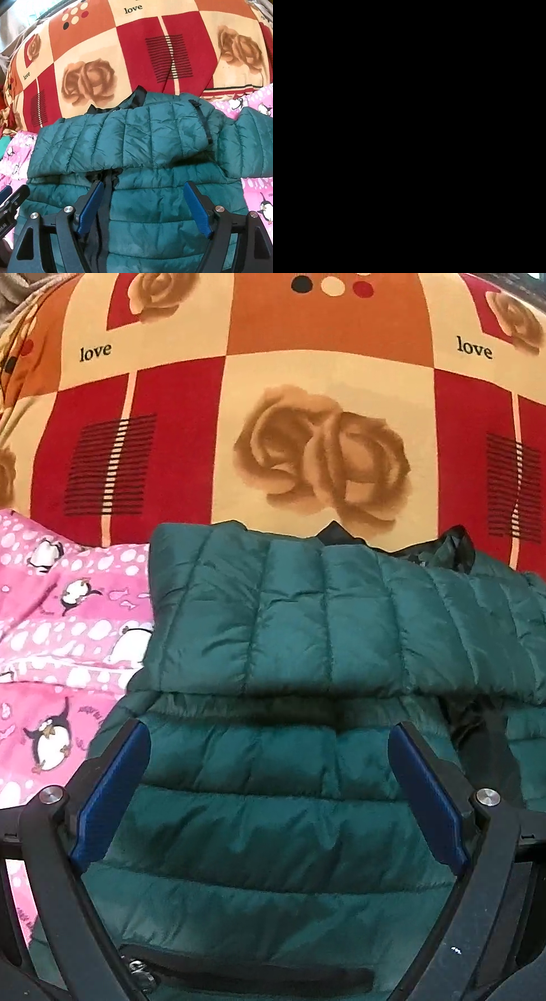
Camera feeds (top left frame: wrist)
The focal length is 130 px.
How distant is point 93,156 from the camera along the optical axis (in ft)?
0.657

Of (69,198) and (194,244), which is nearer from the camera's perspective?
(194,244)

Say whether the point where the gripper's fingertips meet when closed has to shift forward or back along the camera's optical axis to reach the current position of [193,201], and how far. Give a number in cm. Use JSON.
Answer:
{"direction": "back", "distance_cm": 4.4}

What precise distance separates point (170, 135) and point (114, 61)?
0.879 feet

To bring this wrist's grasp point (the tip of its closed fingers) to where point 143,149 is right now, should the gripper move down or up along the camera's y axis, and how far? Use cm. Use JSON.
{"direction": "up", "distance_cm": 2.8}

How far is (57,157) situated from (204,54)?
443 millimetres

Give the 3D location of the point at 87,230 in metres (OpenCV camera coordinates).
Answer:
(-0.032, 0.059, 0.062)

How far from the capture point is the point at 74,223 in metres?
0.058

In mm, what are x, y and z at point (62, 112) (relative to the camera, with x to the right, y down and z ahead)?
(-260, -91, 397)

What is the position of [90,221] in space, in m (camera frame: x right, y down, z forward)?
(-0.032, 0.056, 0.070)

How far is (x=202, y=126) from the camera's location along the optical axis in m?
0.194

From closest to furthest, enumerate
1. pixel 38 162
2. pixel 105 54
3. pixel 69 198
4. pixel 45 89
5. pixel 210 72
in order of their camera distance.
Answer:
pixel 69 198 < pixel 38 162 < pixel 210 72 < pixel 105 54 < pixel 45 89

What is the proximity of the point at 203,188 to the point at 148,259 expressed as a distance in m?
0.119

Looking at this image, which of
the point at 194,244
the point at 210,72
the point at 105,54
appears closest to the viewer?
the point at 194,244

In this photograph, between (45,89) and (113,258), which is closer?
(113,258)

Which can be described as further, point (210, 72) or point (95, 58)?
point (95, 58)

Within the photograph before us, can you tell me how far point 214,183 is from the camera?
0.502 ft

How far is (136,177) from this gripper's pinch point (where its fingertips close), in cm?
6.3

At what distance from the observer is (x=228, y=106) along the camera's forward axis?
0.897 ft

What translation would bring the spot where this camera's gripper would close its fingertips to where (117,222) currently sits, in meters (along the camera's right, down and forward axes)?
(-0.032, 0.062, 0.014)

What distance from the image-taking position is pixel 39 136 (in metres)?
0.294

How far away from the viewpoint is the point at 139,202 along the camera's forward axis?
15.6 cm

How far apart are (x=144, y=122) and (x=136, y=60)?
197 mm

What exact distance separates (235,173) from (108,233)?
20.1cm

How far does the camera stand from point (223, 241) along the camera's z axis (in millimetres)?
36

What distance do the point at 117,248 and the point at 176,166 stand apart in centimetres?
14.6

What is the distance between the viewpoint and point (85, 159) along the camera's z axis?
20.1cm
